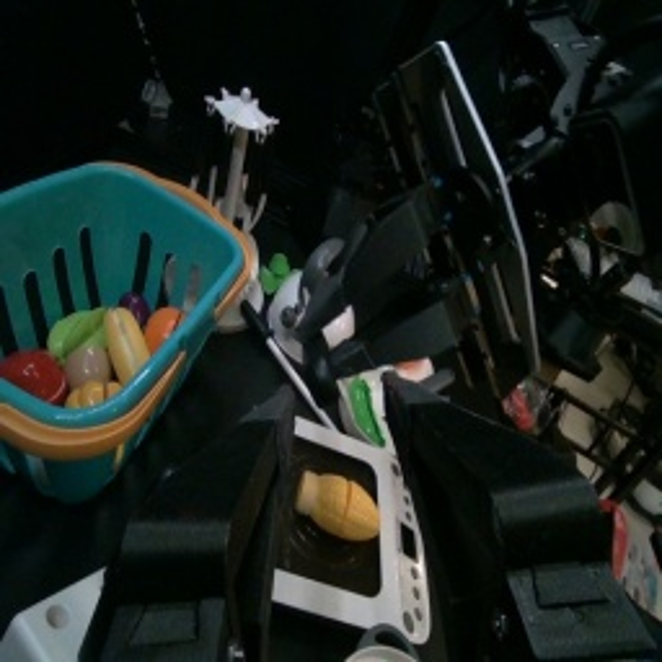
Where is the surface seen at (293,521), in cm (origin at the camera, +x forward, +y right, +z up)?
(32.9, -3.1, -11.4)

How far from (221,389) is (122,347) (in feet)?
0.343

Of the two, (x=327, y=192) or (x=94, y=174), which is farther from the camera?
(x=327, y=192)

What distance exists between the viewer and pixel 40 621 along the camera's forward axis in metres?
0.160

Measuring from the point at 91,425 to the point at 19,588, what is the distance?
123mm

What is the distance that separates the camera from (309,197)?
2.183ft

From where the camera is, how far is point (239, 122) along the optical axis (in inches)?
15.70

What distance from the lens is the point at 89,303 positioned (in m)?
0.392

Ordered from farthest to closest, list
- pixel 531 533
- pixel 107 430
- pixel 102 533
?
pixel 102 533
pixel 107 430
pixel 531 533

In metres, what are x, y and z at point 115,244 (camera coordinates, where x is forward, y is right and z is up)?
(0.402, -0.216, 0.067)

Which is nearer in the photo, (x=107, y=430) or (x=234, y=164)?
(x=107, y=430)

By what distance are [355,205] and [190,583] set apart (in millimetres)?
600

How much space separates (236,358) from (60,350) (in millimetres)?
169

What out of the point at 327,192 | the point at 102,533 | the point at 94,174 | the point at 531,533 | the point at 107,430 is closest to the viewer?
the point at 531,533

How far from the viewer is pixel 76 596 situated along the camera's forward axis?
173 millimetres

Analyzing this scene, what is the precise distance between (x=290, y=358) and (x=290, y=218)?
27.2 cm

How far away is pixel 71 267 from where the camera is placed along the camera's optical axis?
0.366 meters

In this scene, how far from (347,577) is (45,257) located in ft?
1.051

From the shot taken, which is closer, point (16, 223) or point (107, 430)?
point (107, 430)

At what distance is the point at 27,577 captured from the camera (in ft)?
0.882

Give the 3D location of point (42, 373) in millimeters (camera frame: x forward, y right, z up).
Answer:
(311, -224, -23)

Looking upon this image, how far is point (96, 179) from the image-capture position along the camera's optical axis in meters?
0.375

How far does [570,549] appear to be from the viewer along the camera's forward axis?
71 mm
